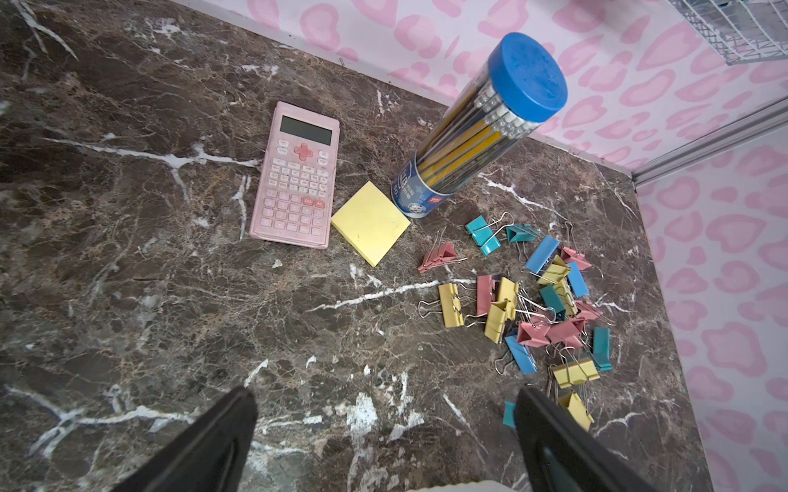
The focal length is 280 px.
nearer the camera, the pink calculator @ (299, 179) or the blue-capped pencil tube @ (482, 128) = The blue-capped pencil tube.
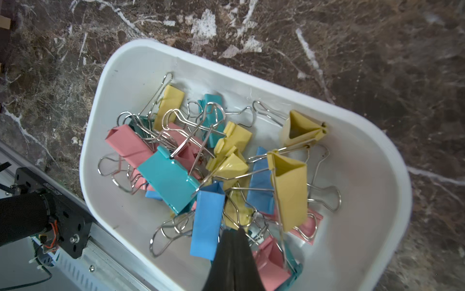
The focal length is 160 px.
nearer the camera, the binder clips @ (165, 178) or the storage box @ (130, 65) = The binder clips.
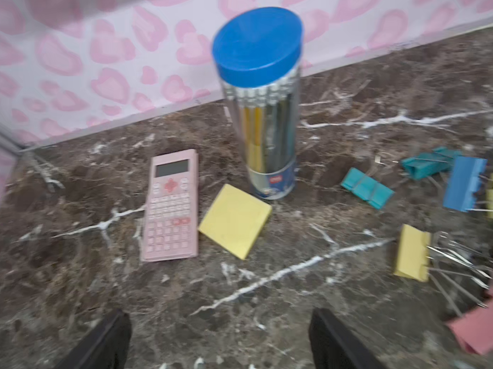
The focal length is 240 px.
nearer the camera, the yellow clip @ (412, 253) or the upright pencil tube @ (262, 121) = The upright pencil tube.
